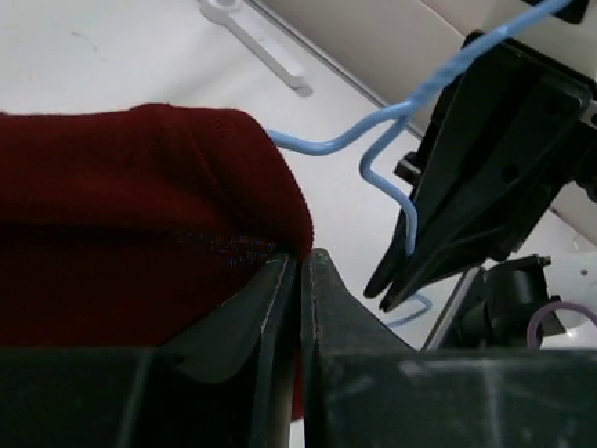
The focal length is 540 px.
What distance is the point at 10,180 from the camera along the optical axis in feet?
0.525

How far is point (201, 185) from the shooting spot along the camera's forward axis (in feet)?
0.524

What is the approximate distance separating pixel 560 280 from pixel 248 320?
519 mm

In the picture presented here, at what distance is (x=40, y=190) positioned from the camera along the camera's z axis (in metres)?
0.161

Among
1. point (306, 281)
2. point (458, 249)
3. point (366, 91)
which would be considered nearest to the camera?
point (306, 281)

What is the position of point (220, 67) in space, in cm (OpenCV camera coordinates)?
(-10.9, -21.9, 74.9)

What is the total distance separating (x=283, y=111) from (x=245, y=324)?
68.2 cm

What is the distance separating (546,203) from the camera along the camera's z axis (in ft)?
0.866

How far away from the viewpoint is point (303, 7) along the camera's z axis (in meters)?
0.860

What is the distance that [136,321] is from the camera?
0.169 metres

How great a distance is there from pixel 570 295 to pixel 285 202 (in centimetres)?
47.0

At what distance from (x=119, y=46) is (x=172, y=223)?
62.2 centimetres

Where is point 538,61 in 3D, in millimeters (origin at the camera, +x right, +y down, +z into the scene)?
(107, -73, 234)

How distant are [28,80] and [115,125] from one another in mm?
549

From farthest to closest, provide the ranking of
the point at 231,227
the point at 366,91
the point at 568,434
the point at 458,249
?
the point at 366,91, the point at 458,249, the point at 231,227, the point at 568,434

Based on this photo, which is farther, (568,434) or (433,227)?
(433,227)

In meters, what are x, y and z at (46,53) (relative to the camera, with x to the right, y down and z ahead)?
(-0.307, -0.208, 0.658)

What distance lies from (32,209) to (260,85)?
24.70 inches

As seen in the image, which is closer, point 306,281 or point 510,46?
point 306,281

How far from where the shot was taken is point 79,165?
16.1 cm

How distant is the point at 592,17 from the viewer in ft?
0.717

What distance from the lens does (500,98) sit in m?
0.237
